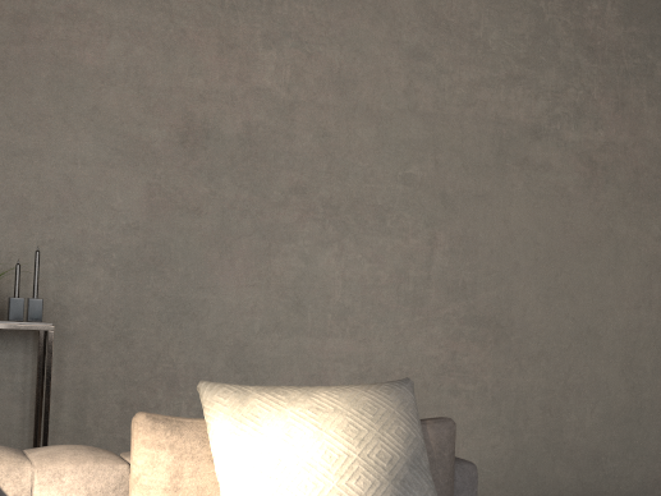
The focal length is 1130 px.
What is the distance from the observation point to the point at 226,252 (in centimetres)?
511

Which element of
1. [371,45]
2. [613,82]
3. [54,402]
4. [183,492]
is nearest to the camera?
[183,492]

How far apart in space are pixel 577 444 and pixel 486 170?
58.9 inches

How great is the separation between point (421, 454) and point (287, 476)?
339 mm

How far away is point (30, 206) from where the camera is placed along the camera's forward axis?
189 inches

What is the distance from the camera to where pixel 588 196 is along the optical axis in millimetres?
5810

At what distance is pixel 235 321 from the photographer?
201 inches

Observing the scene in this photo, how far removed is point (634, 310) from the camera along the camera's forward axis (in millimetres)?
5899

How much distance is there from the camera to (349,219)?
17.5 feet

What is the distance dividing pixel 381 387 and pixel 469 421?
3.00m

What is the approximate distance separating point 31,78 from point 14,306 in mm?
987

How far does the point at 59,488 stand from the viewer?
2.44 m

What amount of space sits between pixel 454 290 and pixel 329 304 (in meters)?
0.66

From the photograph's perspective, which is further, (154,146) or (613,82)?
(613,82)

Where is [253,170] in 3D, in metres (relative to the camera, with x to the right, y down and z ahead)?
(-0.34, -0.35, 5.16)

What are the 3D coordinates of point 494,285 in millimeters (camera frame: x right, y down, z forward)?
(817, 189, 5594)

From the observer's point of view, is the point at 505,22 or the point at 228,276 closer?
the point at 228,276

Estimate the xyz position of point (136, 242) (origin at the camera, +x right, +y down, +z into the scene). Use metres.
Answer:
(-0.84, -0.02, 4.96)

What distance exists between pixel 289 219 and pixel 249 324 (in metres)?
0.52

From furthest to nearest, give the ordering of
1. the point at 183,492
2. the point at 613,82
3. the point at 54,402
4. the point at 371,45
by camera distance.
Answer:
the point at 613,82 → the point at 371,45 → the point at 54,402 → the point at 183,492

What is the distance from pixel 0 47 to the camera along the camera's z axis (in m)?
4.79

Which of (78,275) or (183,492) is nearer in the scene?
(183,492)

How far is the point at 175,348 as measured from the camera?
5009 millimetres
